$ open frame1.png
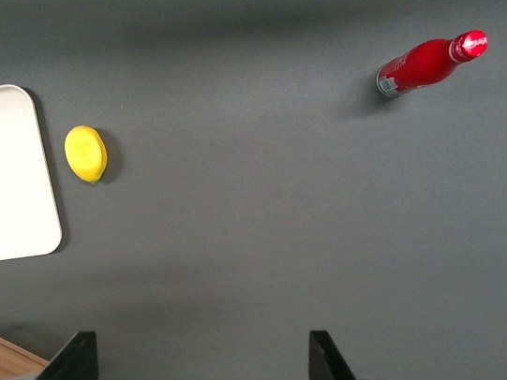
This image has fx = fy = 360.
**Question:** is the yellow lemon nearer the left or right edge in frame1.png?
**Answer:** left

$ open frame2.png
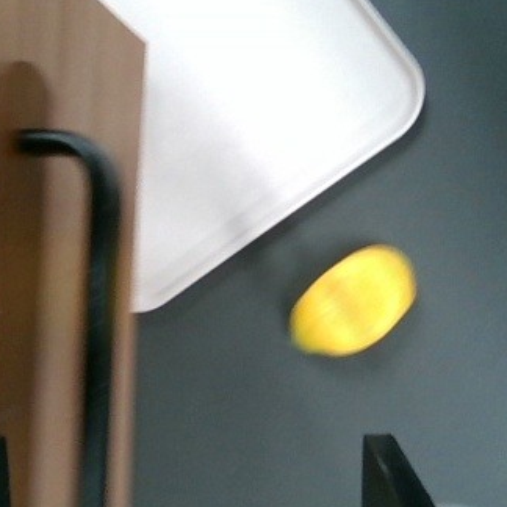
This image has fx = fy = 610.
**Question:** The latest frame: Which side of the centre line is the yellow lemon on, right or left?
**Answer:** right

